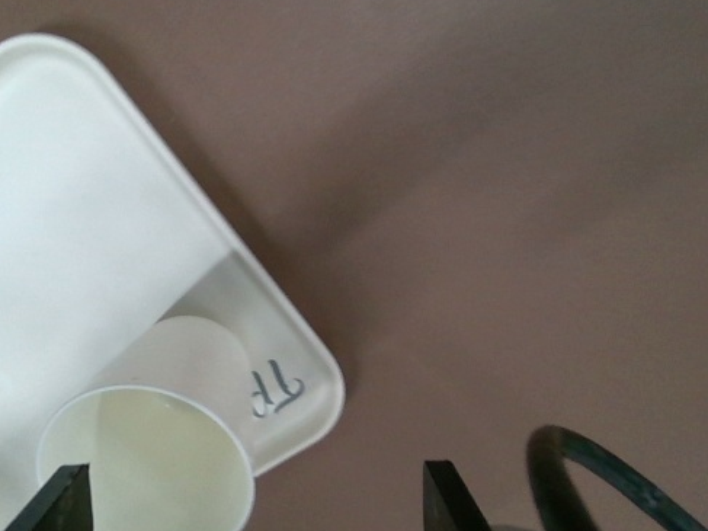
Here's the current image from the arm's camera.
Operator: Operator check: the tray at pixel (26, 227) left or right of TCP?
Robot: left
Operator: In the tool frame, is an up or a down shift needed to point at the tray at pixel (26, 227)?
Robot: up
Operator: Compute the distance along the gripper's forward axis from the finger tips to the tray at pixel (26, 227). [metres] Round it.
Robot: 0.10
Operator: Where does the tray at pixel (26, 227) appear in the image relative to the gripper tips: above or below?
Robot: above
